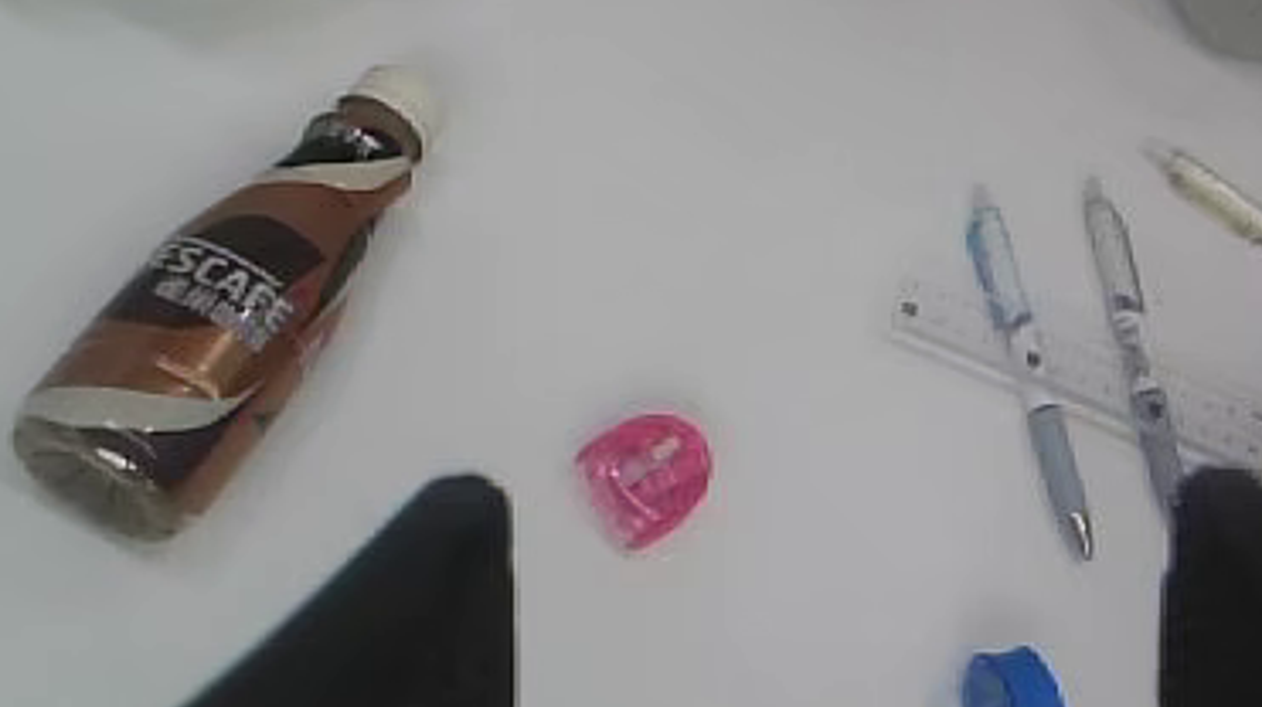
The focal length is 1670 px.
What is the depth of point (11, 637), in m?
0.47
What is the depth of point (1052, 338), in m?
0.63
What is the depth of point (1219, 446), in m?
0.63
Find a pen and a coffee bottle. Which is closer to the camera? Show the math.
Pen: pixel (1253, 222), depth ≈ 68.5 cm
Coffee bottle: pixel (185, 368), depth ≈ 46.6 cm
Comparison: 46.6 < 68.5
Closer to the camera: coffee bottle
